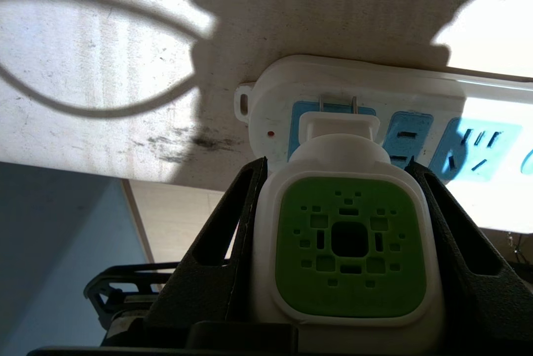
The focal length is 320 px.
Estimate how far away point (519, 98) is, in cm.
14.1
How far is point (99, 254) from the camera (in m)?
1.189
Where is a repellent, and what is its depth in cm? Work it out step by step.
Pixel: (349, 246)
Endpoints: (254, 225), (431, 225)
Size in the image = 431 - 254 = 177 px
True size: about 4.8 cm
Depth = focal length * true size / size in the image = 320 * 4.8 / 177 = 8.7 cm
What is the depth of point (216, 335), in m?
0.060
